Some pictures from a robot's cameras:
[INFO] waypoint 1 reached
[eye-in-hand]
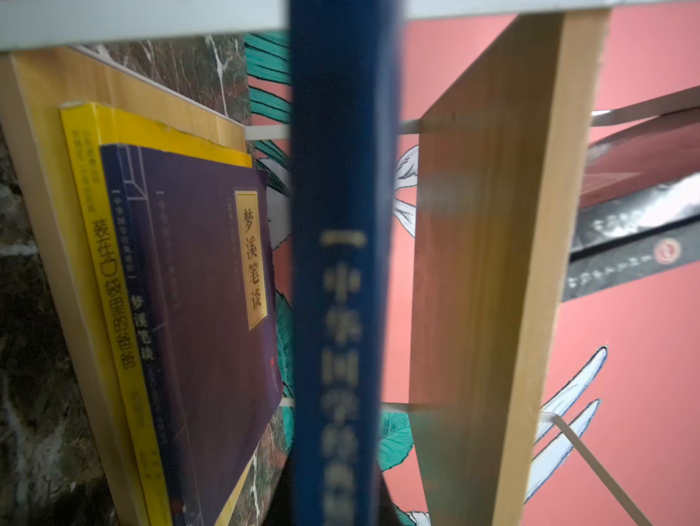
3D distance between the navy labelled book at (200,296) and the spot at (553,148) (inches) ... 6.1
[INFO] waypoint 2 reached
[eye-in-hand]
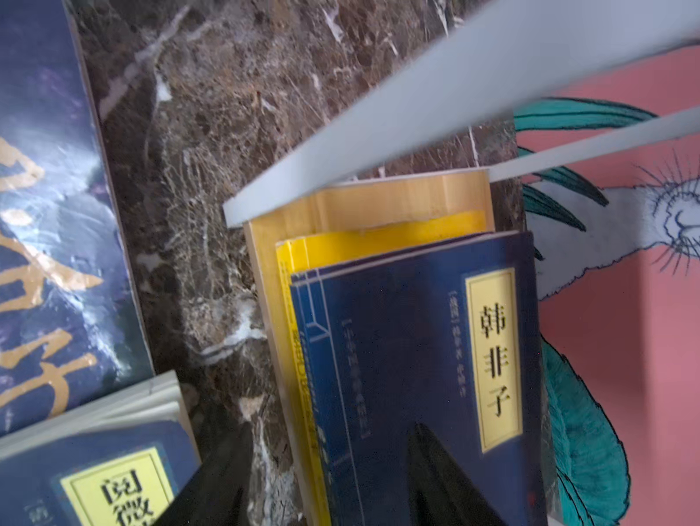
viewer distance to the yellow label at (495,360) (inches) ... 6.4
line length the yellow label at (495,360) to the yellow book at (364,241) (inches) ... 3.6
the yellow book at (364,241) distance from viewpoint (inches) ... 5.9
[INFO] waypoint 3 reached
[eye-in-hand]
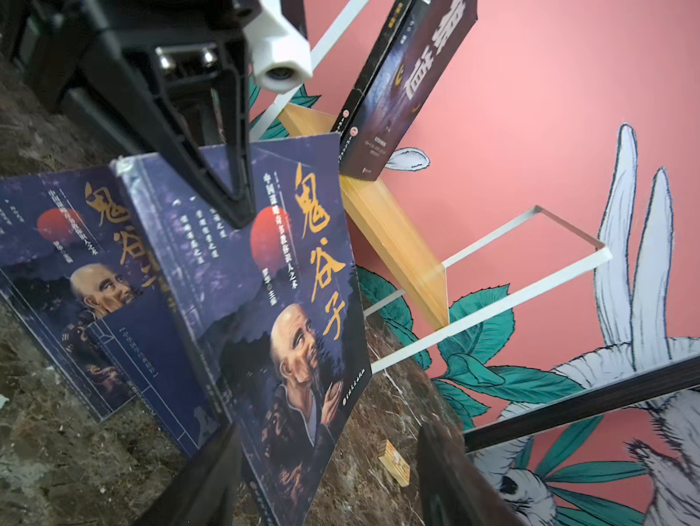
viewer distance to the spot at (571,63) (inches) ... 20.8
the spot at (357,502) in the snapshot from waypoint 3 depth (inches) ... 14.7
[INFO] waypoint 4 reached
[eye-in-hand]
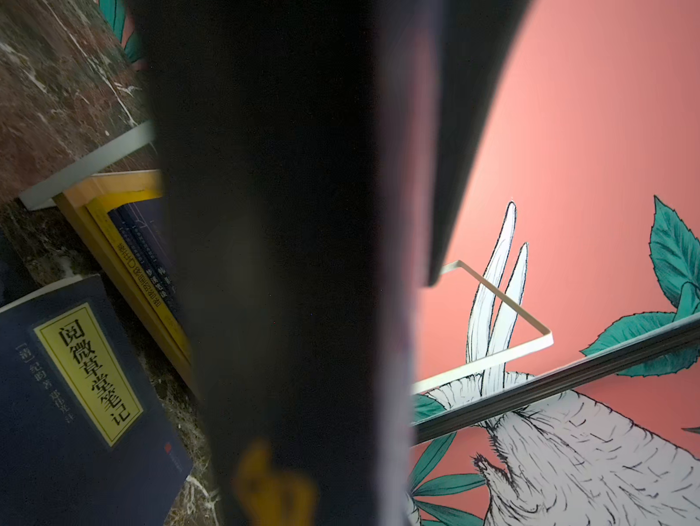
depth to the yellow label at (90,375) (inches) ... 7.2
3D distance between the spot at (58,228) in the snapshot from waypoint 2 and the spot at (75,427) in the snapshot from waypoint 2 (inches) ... 2.6
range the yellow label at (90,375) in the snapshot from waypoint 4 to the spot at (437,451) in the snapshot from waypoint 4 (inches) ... 29.8
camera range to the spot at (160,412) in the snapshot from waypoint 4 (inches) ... 9.0
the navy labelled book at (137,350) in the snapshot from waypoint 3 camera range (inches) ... 9.5
